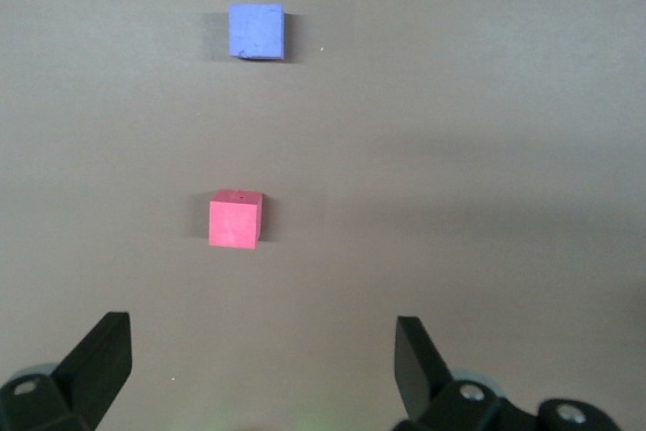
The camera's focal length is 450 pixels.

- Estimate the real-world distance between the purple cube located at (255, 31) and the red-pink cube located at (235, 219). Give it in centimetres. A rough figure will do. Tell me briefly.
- Roughly 23 cm.
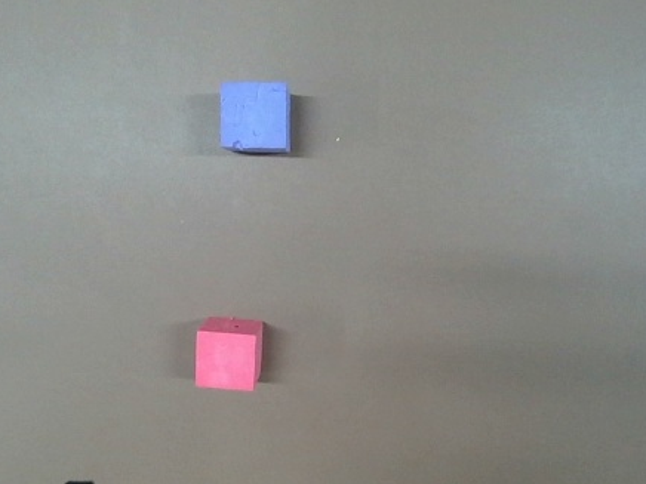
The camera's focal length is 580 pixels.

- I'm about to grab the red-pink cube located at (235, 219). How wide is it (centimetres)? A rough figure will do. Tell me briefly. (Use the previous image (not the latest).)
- I'd estimate 7 cm.
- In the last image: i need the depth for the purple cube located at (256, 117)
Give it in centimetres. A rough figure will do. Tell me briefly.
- It's 53 cm away.
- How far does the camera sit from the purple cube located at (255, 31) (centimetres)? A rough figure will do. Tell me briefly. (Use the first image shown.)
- About 52 cm.
